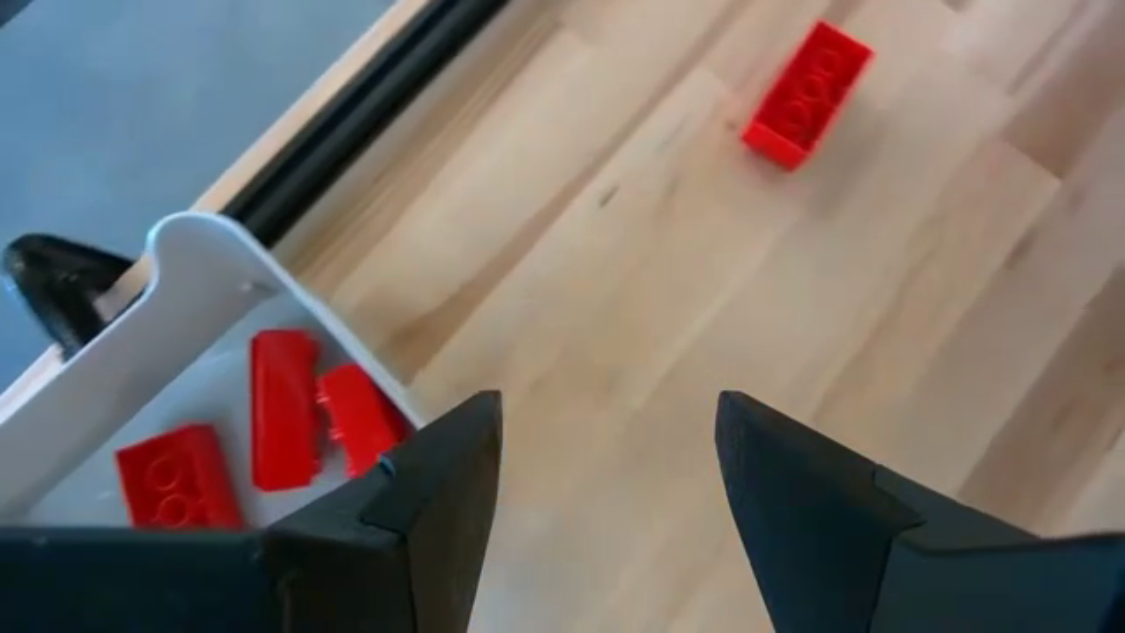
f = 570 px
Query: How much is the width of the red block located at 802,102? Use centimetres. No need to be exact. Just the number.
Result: 3
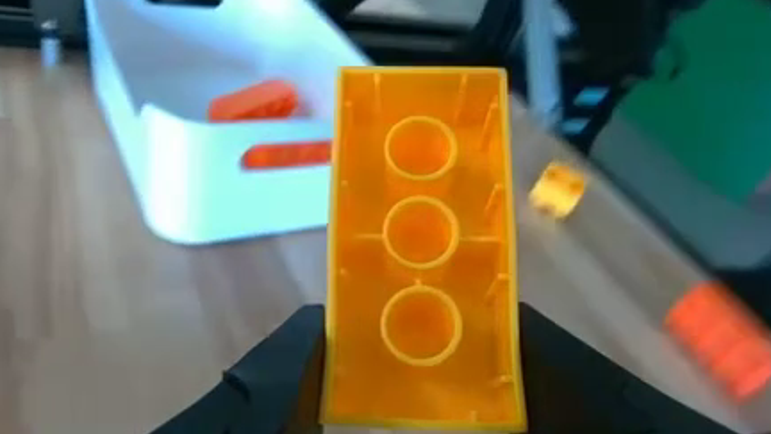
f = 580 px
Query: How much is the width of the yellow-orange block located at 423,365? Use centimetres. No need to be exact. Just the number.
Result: 3
